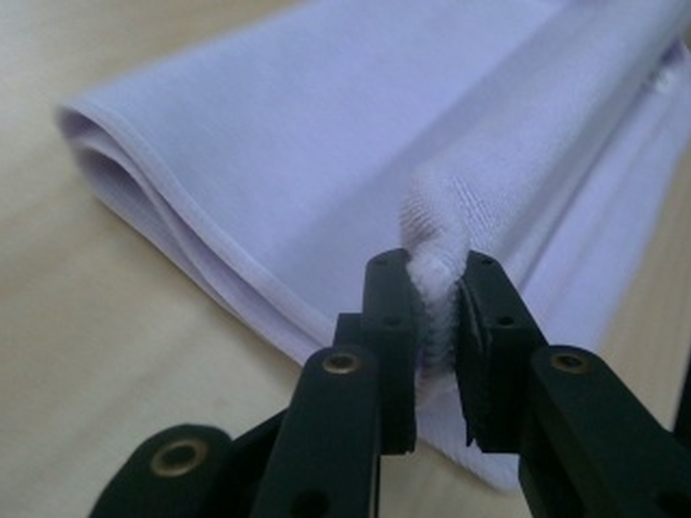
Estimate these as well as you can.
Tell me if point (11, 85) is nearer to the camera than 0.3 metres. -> Yes
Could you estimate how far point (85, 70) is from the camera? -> 20 centimetres
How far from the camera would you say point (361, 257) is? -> 17 centimetres
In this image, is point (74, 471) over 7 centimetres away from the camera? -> Yes
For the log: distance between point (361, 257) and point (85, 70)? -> 14 centimetres
